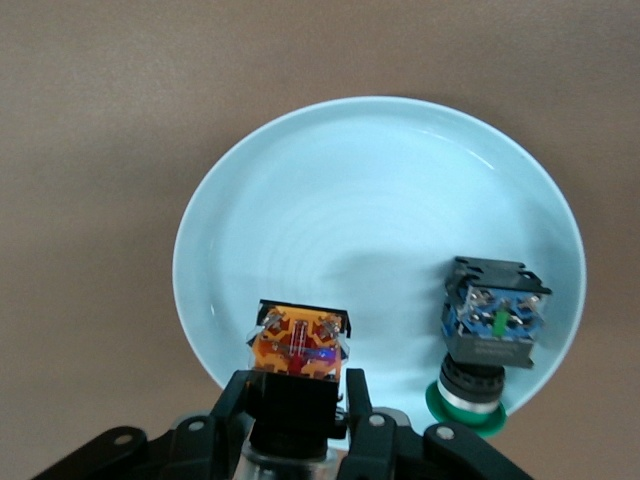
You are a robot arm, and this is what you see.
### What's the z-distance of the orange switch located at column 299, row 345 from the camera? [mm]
About 143 mm.

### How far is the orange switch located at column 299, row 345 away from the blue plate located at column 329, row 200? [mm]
About 67 mm, straight-line.

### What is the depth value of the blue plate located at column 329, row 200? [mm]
Somewhere near 176 mm.

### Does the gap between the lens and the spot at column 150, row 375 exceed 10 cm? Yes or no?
yes

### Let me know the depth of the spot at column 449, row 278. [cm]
It's 17.9 cm away.

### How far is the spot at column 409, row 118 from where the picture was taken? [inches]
6.0 in or so.

